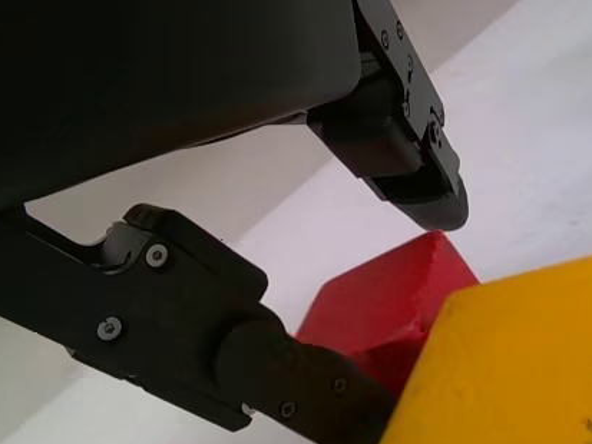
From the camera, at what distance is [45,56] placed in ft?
0.169

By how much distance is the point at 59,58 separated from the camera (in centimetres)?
5.2

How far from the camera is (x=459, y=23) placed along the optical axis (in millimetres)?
558

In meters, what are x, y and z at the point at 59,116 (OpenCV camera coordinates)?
(-0.022, -0.010, 0.052)

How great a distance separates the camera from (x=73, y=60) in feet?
0.174

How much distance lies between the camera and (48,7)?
0.051 meters

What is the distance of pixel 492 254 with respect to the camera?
240 millimetres

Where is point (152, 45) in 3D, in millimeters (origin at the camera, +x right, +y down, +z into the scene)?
(-15, -18, 58)

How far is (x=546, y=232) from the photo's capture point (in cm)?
22.5

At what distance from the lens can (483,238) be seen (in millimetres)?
255

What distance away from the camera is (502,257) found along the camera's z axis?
0.234 m

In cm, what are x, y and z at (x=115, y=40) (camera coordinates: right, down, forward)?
(-1.8, -1.8, 5.5)
